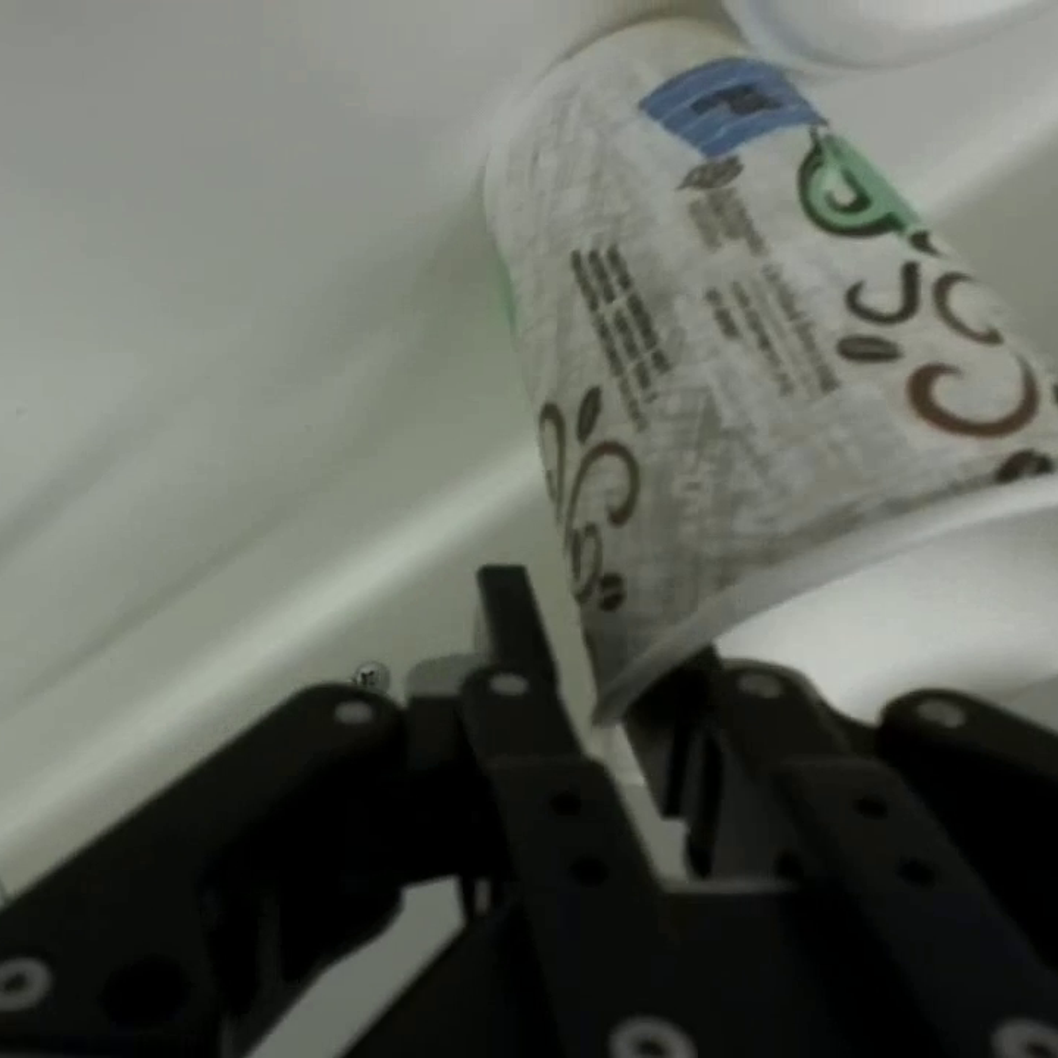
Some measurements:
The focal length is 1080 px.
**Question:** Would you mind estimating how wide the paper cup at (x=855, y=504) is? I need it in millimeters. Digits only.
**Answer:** 71

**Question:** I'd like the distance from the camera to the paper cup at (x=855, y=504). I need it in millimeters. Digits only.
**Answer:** 124

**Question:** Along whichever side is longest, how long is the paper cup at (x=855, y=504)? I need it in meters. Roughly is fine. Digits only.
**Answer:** 0.12

